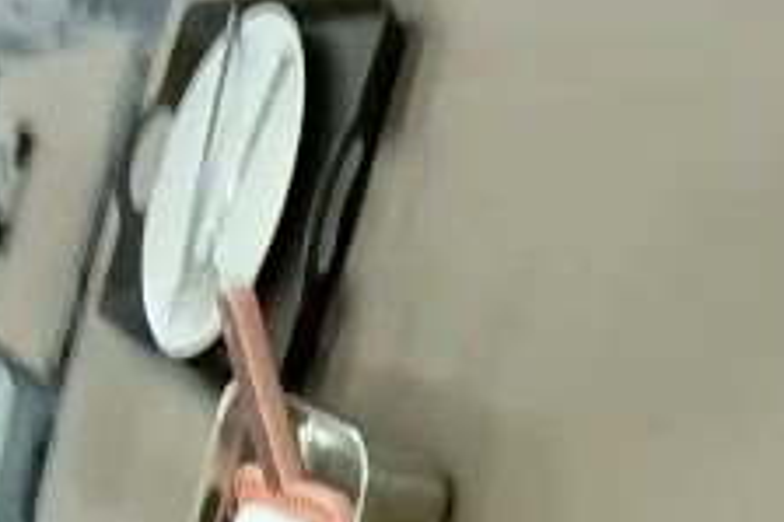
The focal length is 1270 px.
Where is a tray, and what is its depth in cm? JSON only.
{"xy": [351, 29], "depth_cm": 81.0}
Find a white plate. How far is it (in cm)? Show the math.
Position in the image: (260, 117)
Edge pixels: (170, 351), (274, 5)
Size in the image = √((274 − 170)² + (351 − 5)²) = 361 px
True size ≈ 25.9 cm
Depth = focal length × true size / size in the image = 1270 × 25.9 / 361 = 91.1 cm
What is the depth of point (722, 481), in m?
0.475
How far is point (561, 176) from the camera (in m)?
0.597
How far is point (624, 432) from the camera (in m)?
0.523
